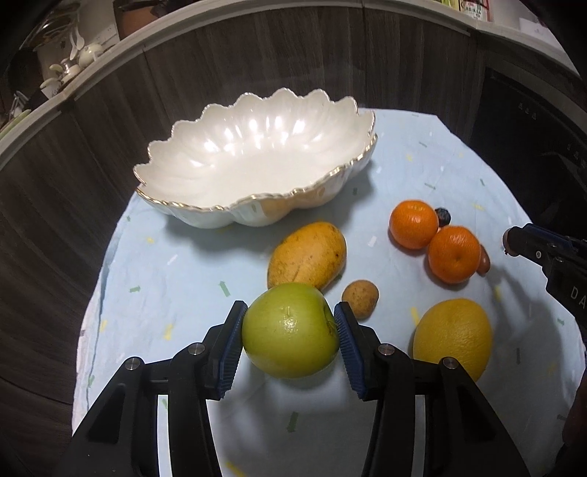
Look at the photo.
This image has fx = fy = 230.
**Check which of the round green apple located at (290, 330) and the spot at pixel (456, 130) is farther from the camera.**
the spot at pixel (456, 130)

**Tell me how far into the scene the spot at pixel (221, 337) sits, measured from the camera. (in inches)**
3.2 in

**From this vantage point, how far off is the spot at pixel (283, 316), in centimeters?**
8.9 cm

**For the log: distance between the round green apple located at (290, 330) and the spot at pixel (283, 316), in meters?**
0.007 m

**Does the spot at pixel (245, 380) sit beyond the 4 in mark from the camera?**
yes

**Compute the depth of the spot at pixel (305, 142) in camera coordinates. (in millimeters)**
298 mm

